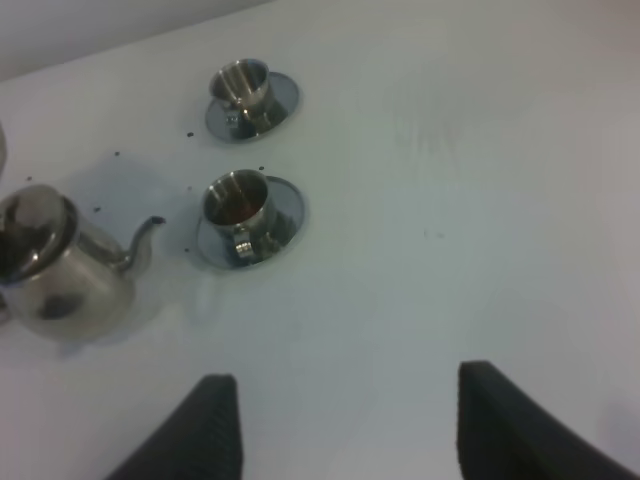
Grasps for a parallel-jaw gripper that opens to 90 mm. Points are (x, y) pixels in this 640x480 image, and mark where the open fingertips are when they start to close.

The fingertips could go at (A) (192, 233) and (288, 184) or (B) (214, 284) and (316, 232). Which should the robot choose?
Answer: A

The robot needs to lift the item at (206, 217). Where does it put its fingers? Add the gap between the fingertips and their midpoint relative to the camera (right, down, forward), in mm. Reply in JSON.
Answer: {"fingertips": [[206, 261], [272, 179]], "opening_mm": 89, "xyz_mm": [-61, -20, 478]}

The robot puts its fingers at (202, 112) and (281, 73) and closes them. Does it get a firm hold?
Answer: Yes

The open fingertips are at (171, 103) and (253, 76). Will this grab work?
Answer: No

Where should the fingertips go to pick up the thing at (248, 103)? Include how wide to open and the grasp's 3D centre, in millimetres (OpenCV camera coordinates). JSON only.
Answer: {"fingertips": [[204, 110], [289, 79]], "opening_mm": 85, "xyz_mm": [-67, -140, 569]}

